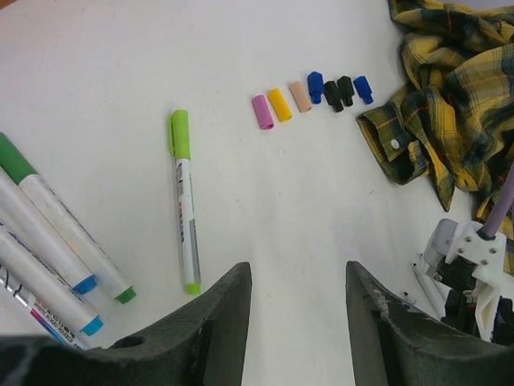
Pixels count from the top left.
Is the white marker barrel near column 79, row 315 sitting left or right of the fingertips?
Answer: left
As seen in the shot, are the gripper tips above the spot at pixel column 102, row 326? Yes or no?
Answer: yes
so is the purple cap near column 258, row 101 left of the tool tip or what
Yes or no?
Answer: yes
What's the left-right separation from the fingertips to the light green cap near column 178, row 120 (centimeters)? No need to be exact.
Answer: left 9 centimeters
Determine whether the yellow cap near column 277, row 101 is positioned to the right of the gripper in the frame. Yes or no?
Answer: no
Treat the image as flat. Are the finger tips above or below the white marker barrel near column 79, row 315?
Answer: above
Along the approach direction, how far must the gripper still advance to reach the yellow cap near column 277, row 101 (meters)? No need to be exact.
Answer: around 0.23 meters
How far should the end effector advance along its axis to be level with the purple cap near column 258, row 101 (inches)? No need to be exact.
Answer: around 9 inches
